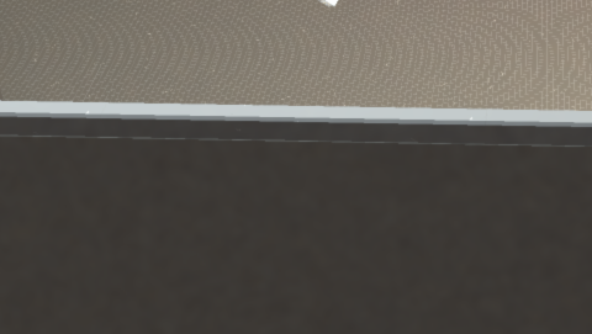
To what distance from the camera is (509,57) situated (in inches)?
89.57

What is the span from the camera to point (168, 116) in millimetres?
366

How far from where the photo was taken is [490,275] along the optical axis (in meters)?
0.40

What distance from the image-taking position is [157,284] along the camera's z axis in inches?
16.54

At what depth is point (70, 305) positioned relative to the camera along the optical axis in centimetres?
43.3

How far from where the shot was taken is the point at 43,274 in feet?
1.39

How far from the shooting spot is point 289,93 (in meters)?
2.23

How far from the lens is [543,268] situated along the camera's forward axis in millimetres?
395
